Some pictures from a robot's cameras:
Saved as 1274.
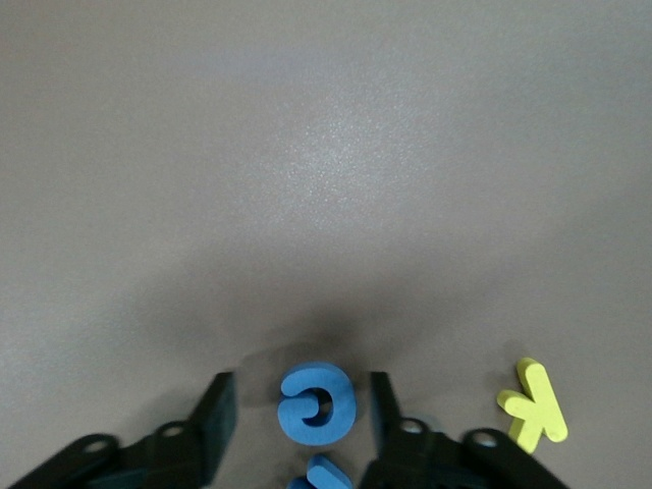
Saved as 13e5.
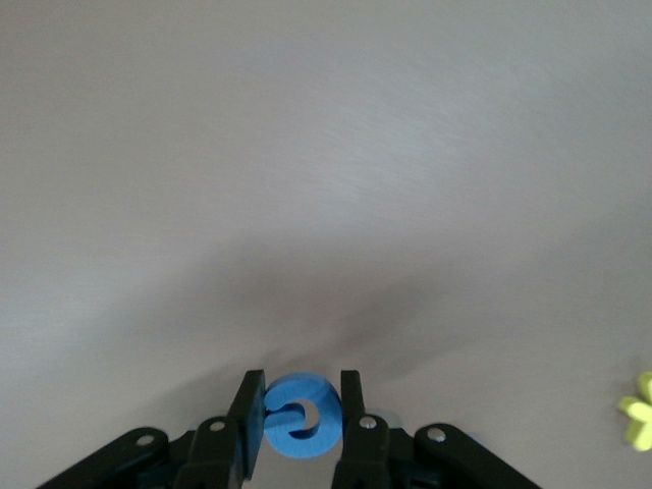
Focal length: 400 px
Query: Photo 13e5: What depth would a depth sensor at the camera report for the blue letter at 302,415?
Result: Roughly 144 mm.
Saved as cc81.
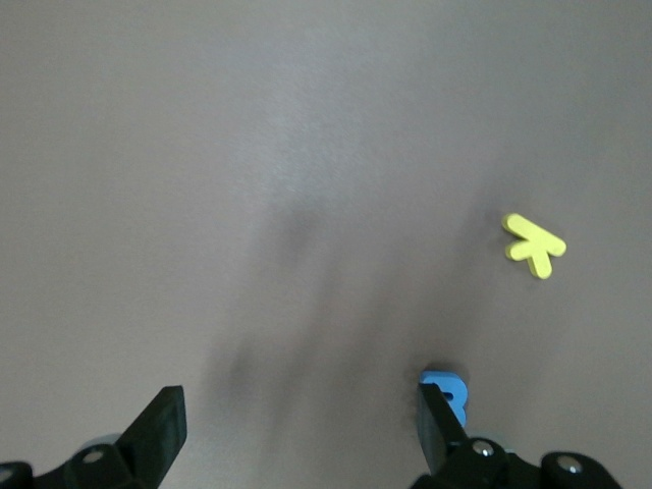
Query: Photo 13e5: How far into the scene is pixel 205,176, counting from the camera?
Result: Roughly 185 mm.
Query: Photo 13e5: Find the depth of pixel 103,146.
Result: Roughly 185 mm.
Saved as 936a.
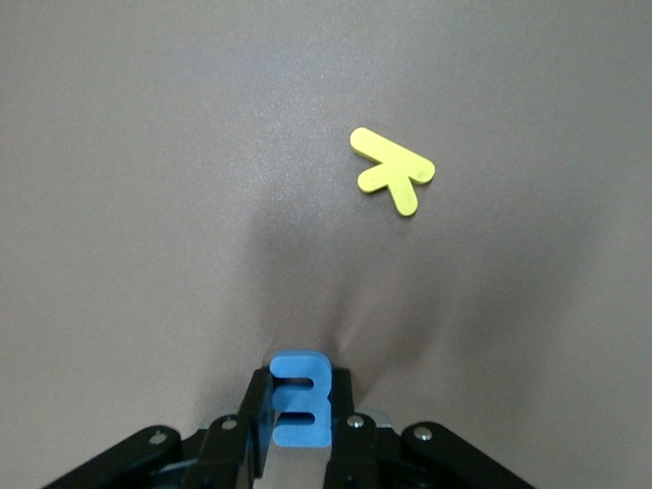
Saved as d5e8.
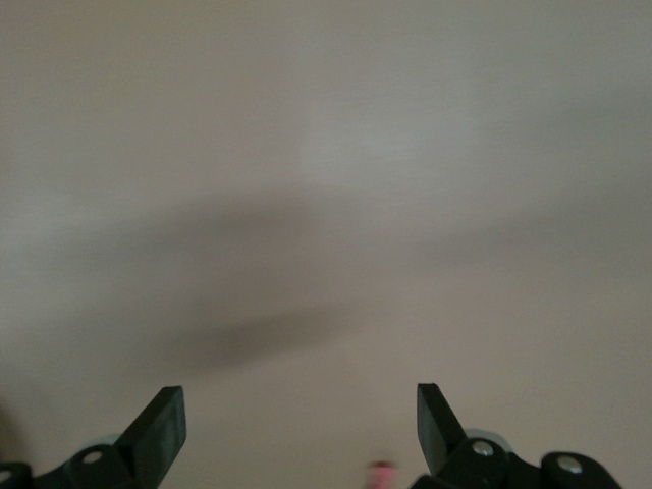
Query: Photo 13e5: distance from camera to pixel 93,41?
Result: Roughly 181 mm.
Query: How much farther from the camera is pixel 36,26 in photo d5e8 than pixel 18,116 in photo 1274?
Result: 124 mm.
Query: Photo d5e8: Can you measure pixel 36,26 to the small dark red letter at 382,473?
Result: Roughly 441 mm.
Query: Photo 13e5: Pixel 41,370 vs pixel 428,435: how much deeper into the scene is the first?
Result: Roughly 85 mm.
